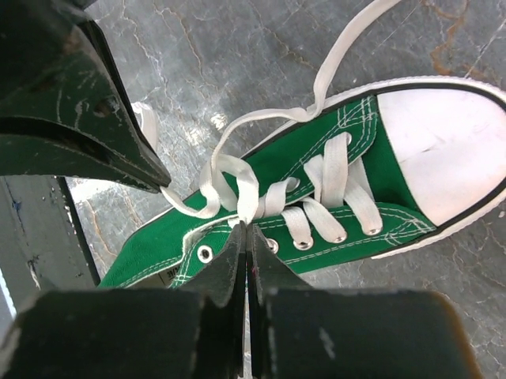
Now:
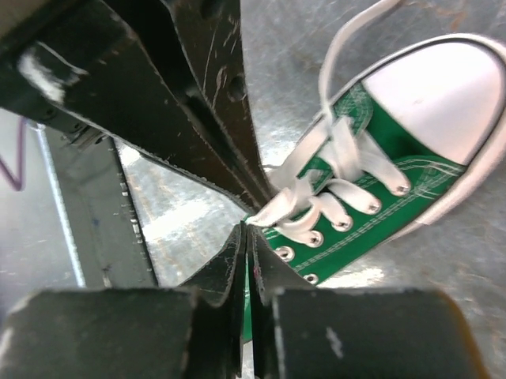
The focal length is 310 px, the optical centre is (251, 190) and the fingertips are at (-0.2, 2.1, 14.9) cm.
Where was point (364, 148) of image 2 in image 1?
[352, 175]
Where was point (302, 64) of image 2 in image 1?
[280, 48]
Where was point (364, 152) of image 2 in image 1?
[352, 181]
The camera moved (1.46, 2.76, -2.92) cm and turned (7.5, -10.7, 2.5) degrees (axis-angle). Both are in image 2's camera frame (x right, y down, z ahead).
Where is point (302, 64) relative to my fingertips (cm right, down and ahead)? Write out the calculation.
In image 1: (280, 48)
Lens distortion: small
Corrected for the turn = (280, 48) rotated by (-7.5, 10.7, -2.5) degrees = (332, 89)
Parallax in x = 332 − 302 = 30 px
Pixels from centre = 332 − 251 = 81 px
Depth = (focal length × move right − pixels from centre × move ahead) / parallax = (310 × 1.46 − 81 × (-2.92)) / 30 = (452.6 − (-236.52)) / 30 = 689.12 / 30 = 23.0 cm
Right of the camera = (x − centre x) × depth / focal length = (302 − 251) × 23.0 / 310 = 3.8 cm
Down from the camera = (y − centre y) × depth / focal length = (64 − 190) × 23.0 / 310 = -9.3 cm
From the fingertips = (right, down, depth) − fingertips = (3.8, -9.3, 23.0) − (-0.2, 2.1, 14.9) = (4.0, -11.4, 8.1) cm
Would the fingertips close on that exact spot? no
